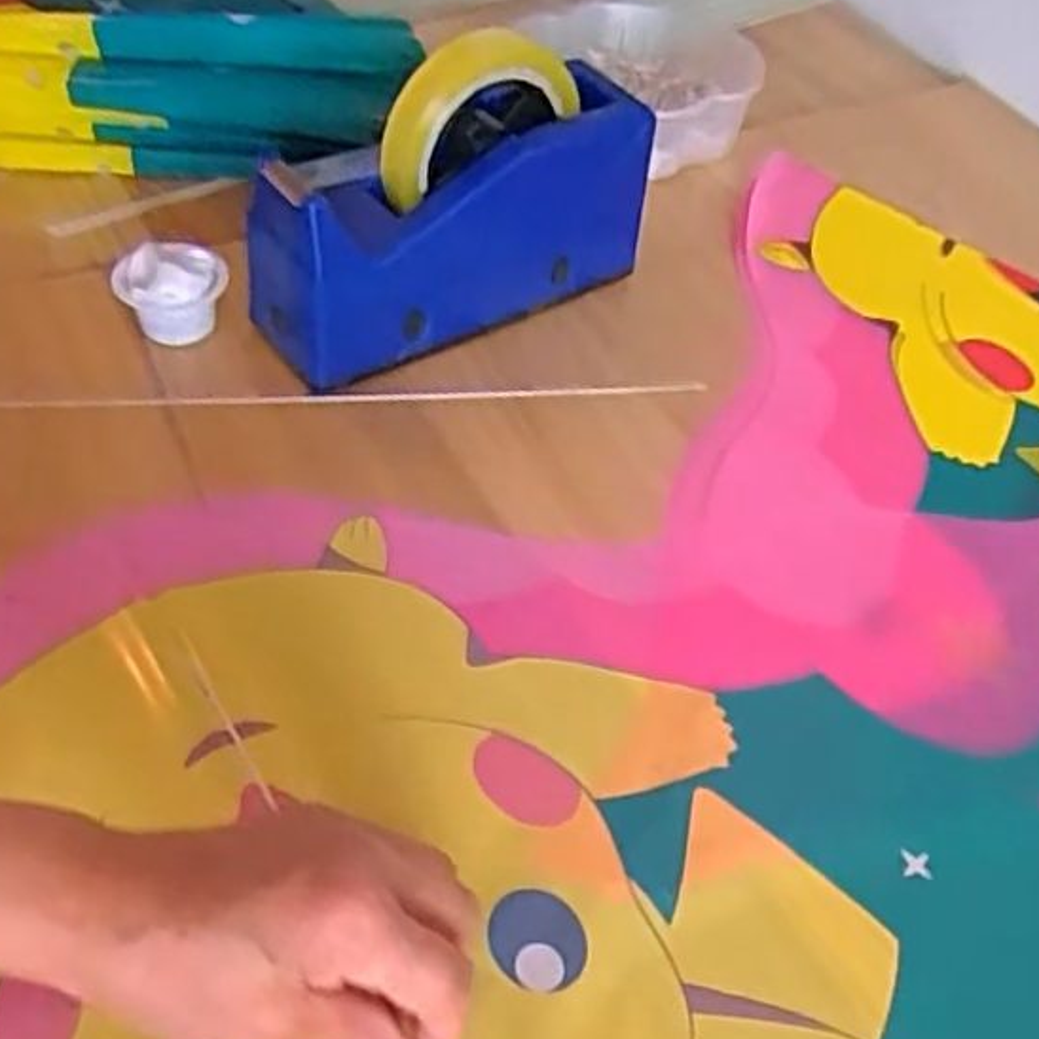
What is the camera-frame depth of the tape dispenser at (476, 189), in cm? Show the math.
Edge pixels: (247, 283), (656, 121)
Actual size across the line of sight ≈ 21.4 cm
Apparent size = √((656 − 247)² + (283 − 121)²) = 440 px
Focal length ≈ 1130 px
Depth = focal length × actual size ÷ apparent size = 1130 × 21.4 ÷ 440 = 55.0 cm
